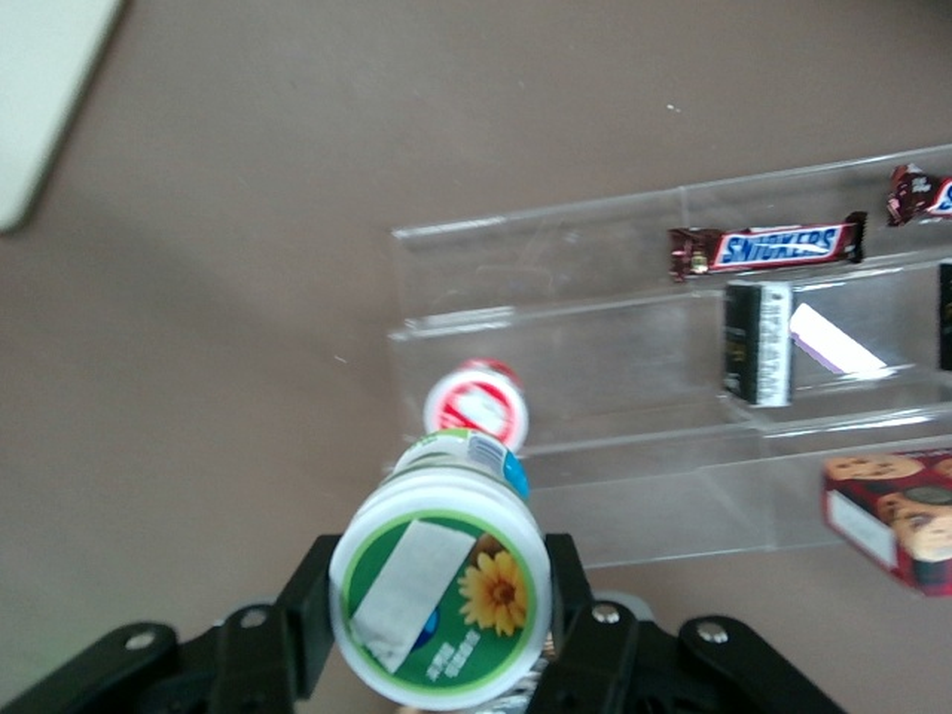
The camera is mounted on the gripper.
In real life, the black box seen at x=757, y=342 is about 7 cm long.
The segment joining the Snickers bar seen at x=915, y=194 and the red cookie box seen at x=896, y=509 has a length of 27 cm.
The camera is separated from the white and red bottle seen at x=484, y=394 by 32 cm.
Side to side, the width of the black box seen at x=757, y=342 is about 4 cm.
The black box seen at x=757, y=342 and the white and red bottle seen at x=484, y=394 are 17 cm apart.
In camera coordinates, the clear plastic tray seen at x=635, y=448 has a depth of 35 cm.
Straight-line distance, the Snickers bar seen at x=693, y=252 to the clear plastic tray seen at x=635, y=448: 17 cm.
